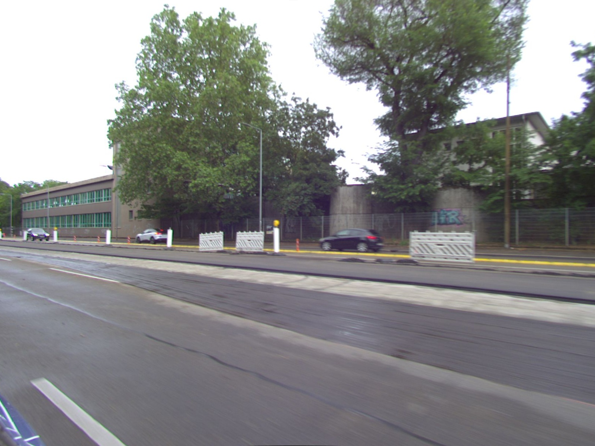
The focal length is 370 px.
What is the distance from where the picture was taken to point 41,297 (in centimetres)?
824

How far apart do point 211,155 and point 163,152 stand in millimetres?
9862

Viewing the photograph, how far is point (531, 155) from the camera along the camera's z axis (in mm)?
22542

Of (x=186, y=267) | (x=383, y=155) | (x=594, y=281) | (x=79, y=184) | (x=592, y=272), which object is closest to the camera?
(x=594, y=281)

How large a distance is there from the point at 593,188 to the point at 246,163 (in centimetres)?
2629

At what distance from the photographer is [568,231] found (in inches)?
843

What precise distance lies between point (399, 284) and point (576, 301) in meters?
3.36

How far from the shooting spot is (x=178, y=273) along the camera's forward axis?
41.0 ft

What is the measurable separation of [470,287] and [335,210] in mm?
25302

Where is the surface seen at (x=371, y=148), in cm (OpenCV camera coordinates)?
(563, -551, 2812)

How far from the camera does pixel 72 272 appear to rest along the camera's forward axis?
1302 centimetres

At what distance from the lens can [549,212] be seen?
2265 cm

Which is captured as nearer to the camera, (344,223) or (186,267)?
(186,267)

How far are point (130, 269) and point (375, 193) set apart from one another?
1968cm

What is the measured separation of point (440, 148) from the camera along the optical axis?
2975cm

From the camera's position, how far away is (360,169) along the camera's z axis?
98.0 feet

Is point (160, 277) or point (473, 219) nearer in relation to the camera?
point (160, 277)

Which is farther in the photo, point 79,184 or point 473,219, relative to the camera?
point 79,184

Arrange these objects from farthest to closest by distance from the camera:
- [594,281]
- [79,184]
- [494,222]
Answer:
1. [79,184]
2. [494,222]
3. [594,281]

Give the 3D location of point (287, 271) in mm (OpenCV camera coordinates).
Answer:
(-306, 1463, 11601)

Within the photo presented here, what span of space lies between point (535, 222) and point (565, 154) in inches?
262

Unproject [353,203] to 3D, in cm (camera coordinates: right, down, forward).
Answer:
(484, -165, 3213)

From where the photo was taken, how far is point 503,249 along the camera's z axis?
22.7 m
